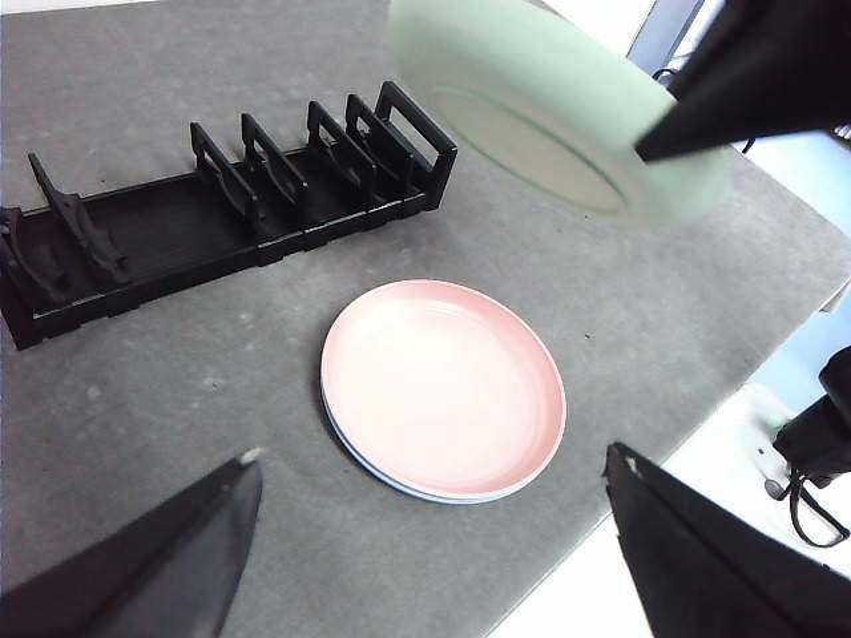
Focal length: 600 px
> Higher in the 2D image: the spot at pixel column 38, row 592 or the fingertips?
the fingertips
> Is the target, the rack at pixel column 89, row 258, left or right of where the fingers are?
left
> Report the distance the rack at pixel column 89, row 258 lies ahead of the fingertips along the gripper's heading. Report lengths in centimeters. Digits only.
34.8
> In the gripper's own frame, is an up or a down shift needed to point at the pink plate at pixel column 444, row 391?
down
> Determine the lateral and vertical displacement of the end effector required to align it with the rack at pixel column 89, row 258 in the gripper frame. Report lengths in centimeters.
26.7 left, 4.8 down
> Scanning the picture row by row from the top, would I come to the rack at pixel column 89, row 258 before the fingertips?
yes
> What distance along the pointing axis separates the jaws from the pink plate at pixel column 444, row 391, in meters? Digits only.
0.348
